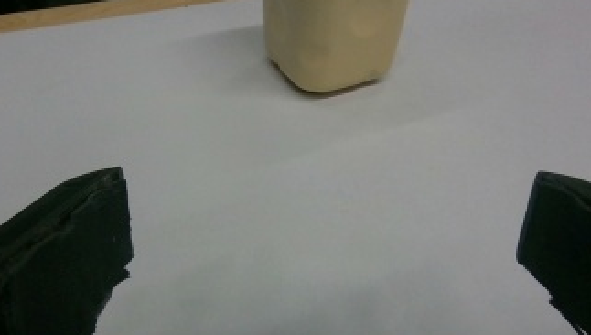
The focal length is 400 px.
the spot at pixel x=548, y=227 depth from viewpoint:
3.2 inches
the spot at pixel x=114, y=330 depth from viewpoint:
6.5 inches
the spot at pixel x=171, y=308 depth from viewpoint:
6.8 inches
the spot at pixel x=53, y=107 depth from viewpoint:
10.7 inches
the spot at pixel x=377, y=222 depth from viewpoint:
8.4 inches
